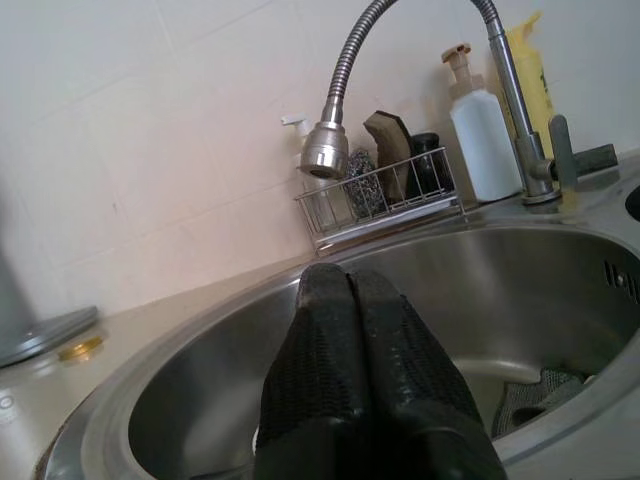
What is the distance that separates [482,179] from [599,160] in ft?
0.442

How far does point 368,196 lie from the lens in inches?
20.60

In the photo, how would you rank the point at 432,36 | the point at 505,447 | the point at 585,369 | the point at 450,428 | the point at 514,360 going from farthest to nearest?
the point at 432,36 → the point at 514,360 → the point at 585,369 → the point at 505,447 → the point at 450,428

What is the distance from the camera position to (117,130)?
0.641 meters

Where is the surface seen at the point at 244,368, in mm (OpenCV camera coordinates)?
(-83, 139, 434)

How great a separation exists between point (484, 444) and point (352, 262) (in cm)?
44.3

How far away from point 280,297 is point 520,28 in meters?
0.432

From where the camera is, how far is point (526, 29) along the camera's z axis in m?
0.482

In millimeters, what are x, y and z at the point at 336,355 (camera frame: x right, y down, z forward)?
(2, 18, 64)

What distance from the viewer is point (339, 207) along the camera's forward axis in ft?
1.799

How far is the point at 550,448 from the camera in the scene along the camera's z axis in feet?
0.414

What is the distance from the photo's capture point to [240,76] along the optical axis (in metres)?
0.585

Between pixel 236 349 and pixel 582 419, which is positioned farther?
pixel 236 349

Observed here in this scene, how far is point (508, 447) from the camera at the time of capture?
0.433 ft

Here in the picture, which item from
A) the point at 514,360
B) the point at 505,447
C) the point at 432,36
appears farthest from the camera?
the point at 432,36

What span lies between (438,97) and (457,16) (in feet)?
0.323

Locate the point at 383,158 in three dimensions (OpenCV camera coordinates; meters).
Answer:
(0.077, -0.100, 0.509)

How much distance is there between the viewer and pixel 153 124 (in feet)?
2.055

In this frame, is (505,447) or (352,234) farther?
(352,234)

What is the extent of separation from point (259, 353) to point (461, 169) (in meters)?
0.331

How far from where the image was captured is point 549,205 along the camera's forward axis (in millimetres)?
419

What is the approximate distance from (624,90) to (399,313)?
0.578 meters

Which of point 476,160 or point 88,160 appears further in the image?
point 88,160
